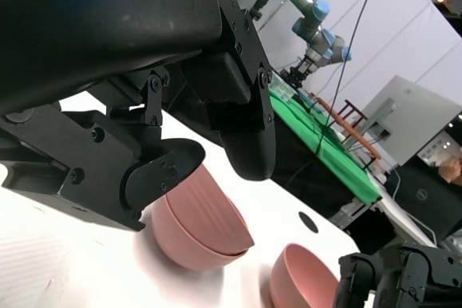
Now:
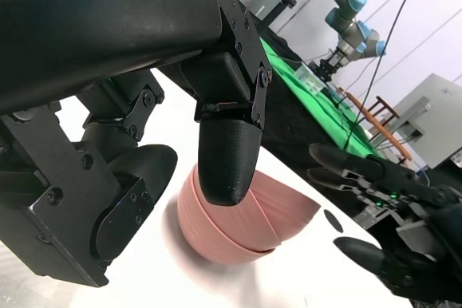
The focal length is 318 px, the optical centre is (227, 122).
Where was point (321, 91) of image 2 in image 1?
[293, 97]
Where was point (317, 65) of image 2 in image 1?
[288, 72]
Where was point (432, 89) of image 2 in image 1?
[396, 90]
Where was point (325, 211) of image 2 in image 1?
[300, 212]
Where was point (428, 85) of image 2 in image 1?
[392, 87]
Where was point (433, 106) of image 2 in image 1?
[398, 106]
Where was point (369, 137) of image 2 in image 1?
[342, 139]
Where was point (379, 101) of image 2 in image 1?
[348, 105]
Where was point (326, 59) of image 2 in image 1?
[296, 66]
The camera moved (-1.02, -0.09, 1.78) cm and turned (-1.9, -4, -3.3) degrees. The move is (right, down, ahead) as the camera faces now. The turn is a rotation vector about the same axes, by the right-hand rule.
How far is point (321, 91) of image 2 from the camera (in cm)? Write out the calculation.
In image 1: (293, 97)
Lens distortion: small
Without the rotation = (293, 97) rotated by (1.9, 4, 3.3) degrees = (318, 90)
Parallax in x = 318 - 321 = -3 px, too small to triangulate
Depth ~ 135.2 cm
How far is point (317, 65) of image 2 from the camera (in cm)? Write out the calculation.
In image 1: (288, 72)
Lens distortion: small
Without the rotation = (288, 72) rotated by (1.9, 4, 3.3) degrees = (315, 65)
Parallax in x = 315 - 317 = -2 px, too small to triangulate
Depth ~ 153.8 cm
